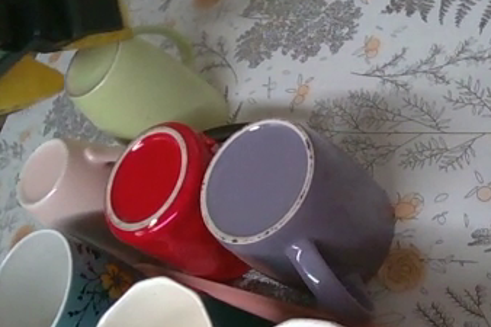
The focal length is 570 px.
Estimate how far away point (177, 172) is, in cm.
33.7
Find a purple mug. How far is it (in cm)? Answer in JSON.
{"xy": [281, 192], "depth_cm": 28.9}
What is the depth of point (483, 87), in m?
0.350
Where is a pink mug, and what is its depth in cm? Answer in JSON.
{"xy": [54, 176], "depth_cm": 37.2}
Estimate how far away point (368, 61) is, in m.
0.406
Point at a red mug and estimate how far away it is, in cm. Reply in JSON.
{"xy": [156, 192], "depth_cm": 34.2}
